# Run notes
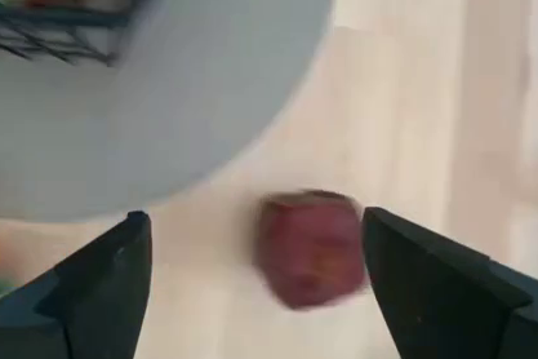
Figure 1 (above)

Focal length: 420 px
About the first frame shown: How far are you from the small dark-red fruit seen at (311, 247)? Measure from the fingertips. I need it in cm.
Distance from the claw tips to the small dark-red fruit seen at (311, 247) is estimated at 10.0 centimetres.
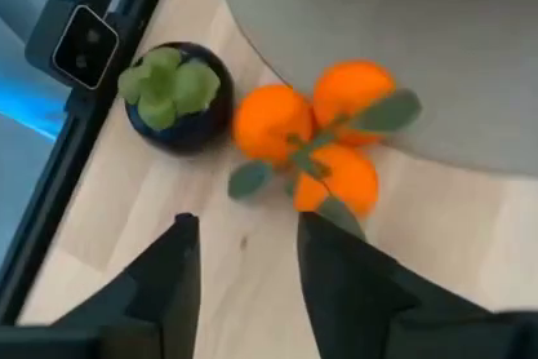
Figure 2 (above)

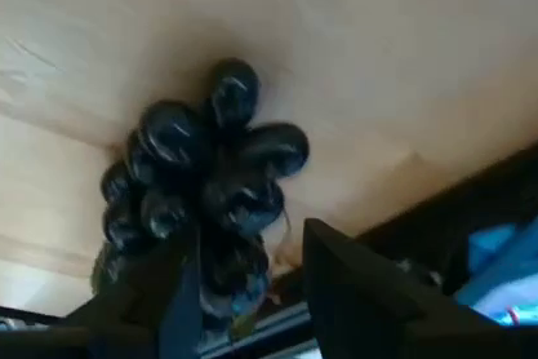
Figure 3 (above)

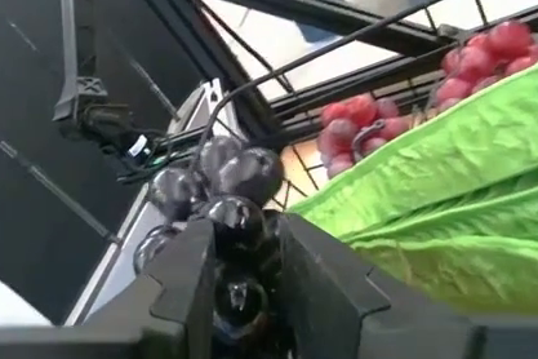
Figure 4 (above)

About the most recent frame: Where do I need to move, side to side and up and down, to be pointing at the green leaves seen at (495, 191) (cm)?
Getting the TCP in line with the green leaves seen at (495, 191) takes 7.6 centimetres to the right and 0.4 centimetres up.
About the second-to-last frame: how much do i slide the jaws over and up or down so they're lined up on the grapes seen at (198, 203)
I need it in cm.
Lining the jaws up with the grapes seen at (198, 203) requires a translation of 1.4 centimetres to the left and 0.5 centimetres up.
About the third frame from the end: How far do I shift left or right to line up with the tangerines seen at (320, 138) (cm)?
Seen from the wrist camera, the tangerines seen at (320, 138) is offset from the fingertips by 4.4 centimetres to the right.
